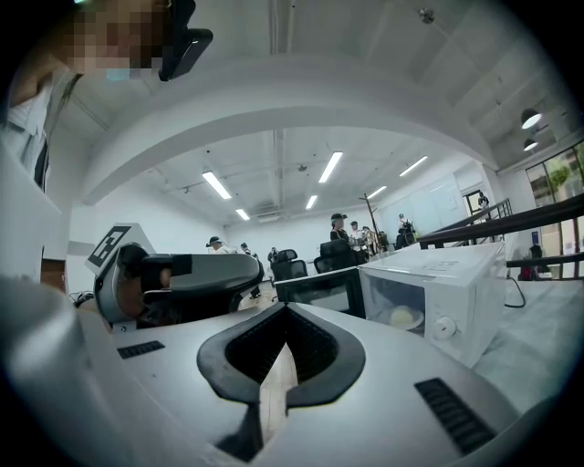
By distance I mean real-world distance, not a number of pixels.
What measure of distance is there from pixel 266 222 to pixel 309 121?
4634mm

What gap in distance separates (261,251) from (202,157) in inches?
146.23

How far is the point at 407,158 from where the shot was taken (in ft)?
11.571

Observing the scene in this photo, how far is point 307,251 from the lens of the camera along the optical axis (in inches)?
202.39

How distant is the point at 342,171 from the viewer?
4.130 meters

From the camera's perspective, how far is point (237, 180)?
3.578 metres

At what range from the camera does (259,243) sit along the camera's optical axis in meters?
5.321

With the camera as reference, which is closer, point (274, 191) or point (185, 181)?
point (185, 181)

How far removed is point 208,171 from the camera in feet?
7.794

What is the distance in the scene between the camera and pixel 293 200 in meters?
5.407

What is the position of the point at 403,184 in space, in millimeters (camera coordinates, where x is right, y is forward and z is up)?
(4426, 4250, 1894)

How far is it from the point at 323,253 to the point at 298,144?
276.8cm

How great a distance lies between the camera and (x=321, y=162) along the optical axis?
365.1cm

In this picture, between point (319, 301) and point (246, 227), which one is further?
point (246, 227)

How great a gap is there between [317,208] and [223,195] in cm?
362.9

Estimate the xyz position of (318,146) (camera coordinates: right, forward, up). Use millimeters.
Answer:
(755, 3108, 2214)

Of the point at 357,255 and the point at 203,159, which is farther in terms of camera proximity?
the point at 203,159

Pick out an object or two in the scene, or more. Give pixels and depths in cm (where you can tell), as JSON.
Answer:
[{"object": "white microwave", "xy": [455, 292]}, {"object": "table", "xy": [547, 338]}, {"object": "microwave door", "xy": [318, 290], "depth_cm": 54.2}, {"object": "food", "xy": [401, 317], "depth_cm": 36.0}]
